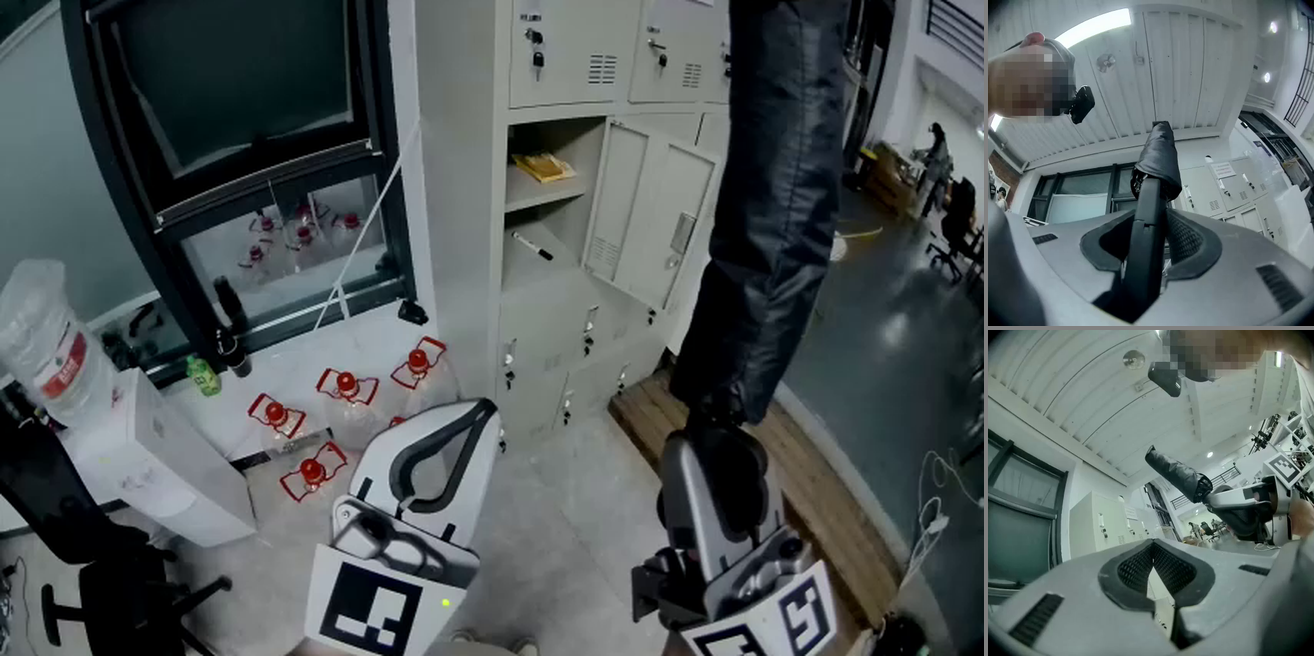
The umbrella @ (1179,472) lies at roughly 0.215 metres from the camera.
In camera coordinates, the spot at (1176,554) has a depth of 0.067 metres.
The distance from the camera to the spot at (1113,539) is 0.629 metres.
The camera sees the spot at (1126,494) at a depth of 2.092 metres.
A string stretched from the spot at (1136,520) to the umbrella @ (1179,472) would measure 0.922 metres.
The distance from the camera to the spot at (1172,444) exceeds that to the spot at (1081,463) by 0.601 metres.
